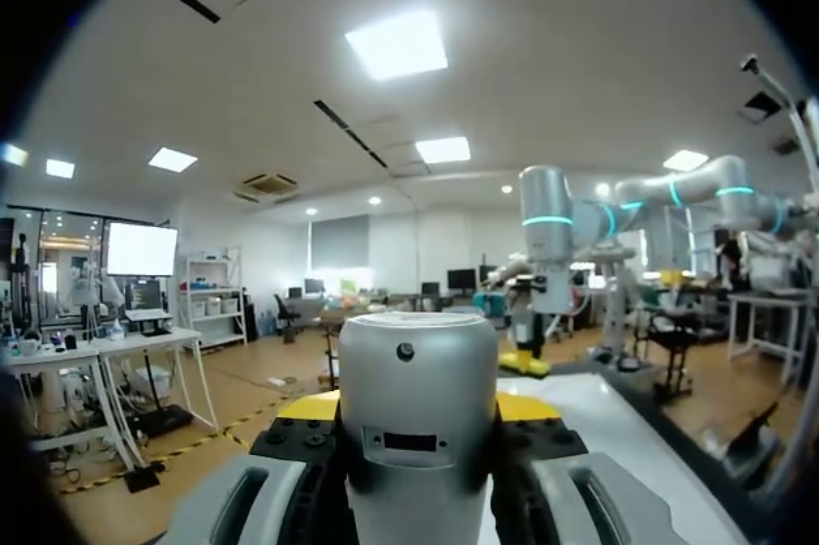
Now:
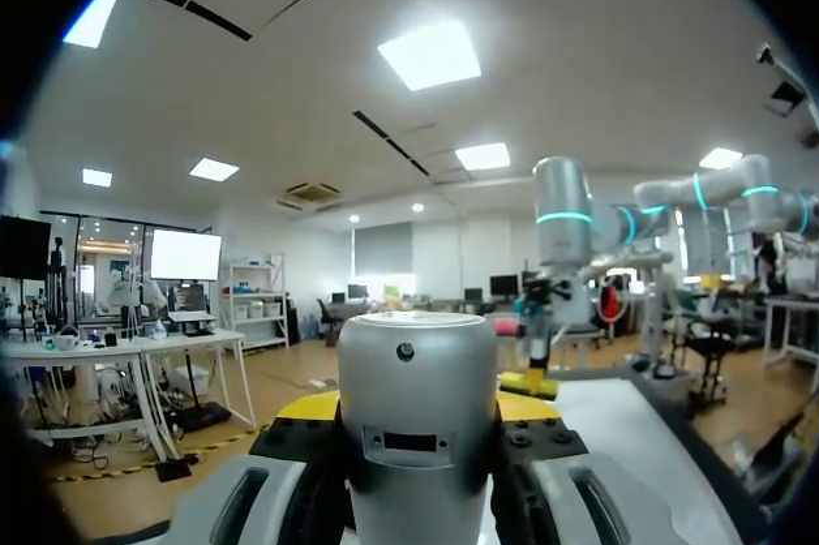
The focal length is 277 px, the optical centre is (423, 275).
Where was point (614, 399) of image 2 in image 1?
[586, 393]
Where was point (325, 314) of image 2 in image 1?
[282, 310]
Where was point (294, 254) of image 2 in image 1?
[250, 248]
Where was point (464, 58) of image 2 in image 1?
[434, 50]
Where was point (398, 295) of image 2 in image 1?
[355, 289]
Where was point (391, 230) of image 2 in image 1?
[348, 223]
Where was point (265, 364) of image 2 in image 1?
[224, 363]
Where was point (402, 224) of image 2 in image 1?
[359, 217]
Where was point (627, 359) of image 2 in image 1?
[590, 352]
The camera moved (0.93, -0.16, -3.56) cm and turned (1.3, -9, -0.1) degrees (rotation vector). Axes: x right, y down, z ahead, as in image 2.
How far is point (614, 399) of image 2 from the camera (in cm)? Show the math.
Match in image 1: (586, 393)
Lens distortion: too large to triangulate
Estimated depth ≈ 47.3 cm
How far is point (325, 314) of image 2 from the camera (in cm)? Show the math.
Match in image 1: (282, 310)
Lens distortion: too large to triangulate
Estimated depth ≈ 517.3 cm
